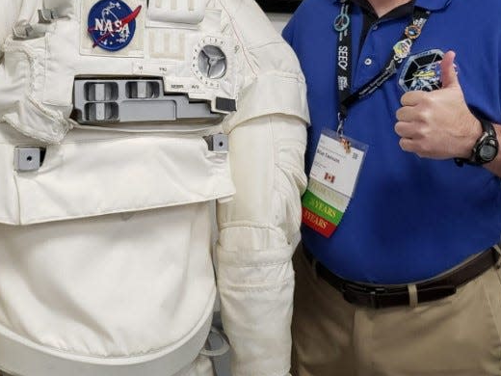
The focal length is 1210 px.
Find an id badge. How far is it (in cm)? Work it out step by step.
Pixel: (331, 181)
Edges: (319, 233), (343, 136)
Span in pixels = √((343 − 319)² + (233 − 136)²) = 100 px
True span ≈ 18.1 cm
Distance = focal length × true span / span in pixels = 1210 × 18.1 / 100 = 219.0 cm
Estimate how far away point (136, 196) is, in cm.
181.2
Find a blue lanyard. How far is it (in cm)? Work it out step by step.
Pixel: (382, 73)
Edges: (338, 133), (415, 8)
Span in pixels = √((415 − 338)² + (133 − 8)²) = 147 px
True span ≈ 26.8 cm
Distance = focal length × true span / span in pixels = 1210 × 26.8 / 147 = 220.6 cm
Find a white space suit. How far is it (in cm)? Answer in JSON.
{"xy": [65, 109], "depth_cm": 176.8}
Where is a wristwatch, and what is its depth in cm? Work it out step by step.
Pixel: (483, 147)
Edges: (472, 164), (492, 124)
Span in pixels = √((492 − 472)² + (164 − 124)²) = 45 px
True span ≈ 7.3 cm
Distance = focal length × true span / span in pixels = 1210 × 7.3 / 45 = 196.3 cm
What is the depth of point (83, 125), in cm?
180.0
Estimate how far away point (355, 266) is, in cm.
215.7
